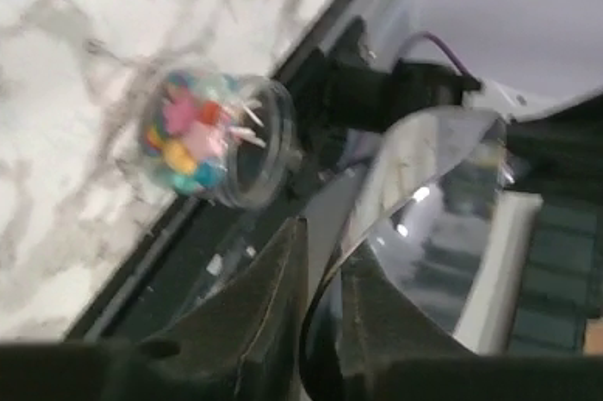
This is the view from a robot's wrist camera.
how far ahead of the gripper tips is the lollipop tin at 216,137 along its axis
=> 0.158 m.
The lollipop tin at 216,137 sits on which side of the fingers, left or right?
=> Left.
